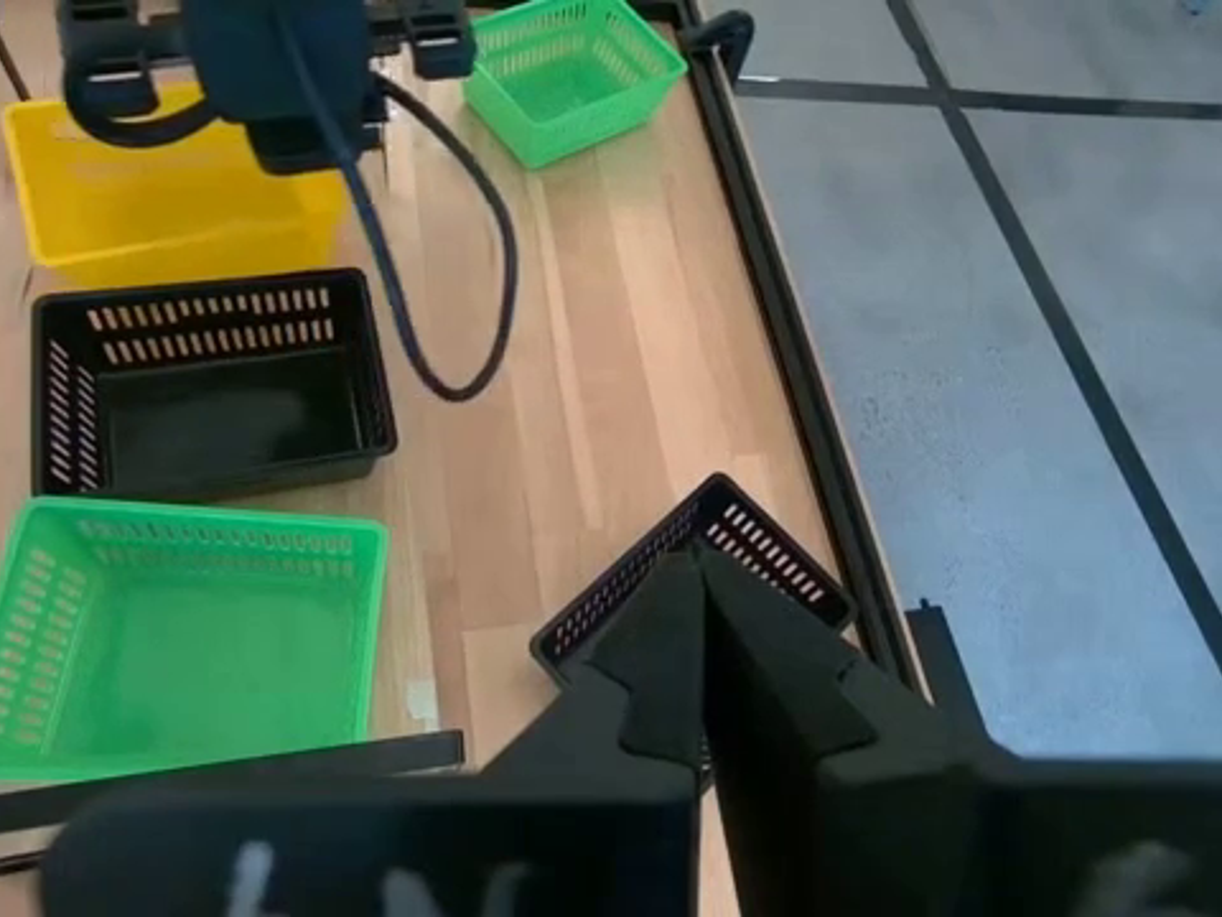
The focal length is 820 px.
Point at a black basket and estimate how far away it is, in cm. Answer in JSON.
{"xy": [212, 390], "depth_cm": 45.6}
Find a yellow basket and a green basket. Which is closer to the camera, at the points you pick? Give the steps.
Yellow basket: pixel (166, 215), depth ≈ 50.8 cm
Green basket: pixel (176, 645), depth ≈ 40.0 cm
Comparison: 40.0 < 50.8
Closer to the camera: green basket
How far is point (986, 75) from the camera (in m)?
2.19
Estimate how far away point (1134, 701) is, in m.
1.44
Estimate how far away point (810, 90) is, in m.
2.01
